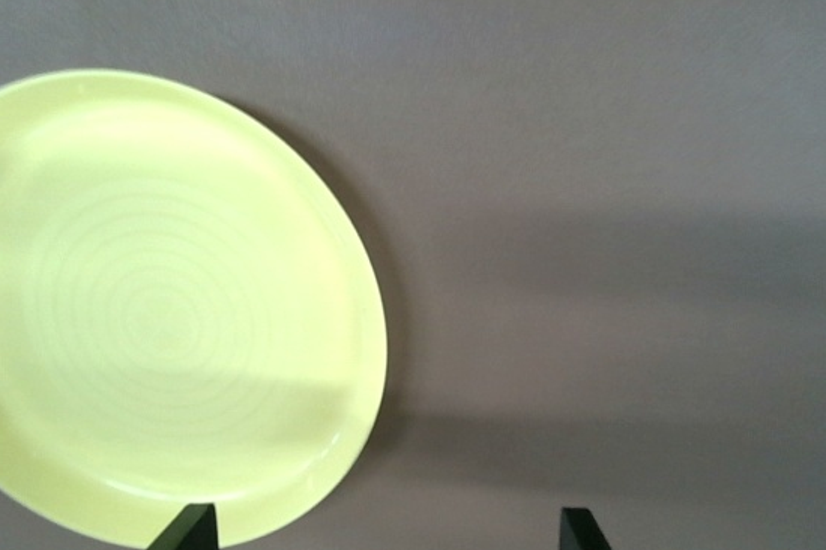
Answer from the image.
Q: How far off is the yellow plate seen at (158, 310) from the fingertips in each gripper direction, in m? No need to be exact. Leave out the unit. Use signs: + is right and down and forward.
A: [-0.10, -0.05, 0.07]
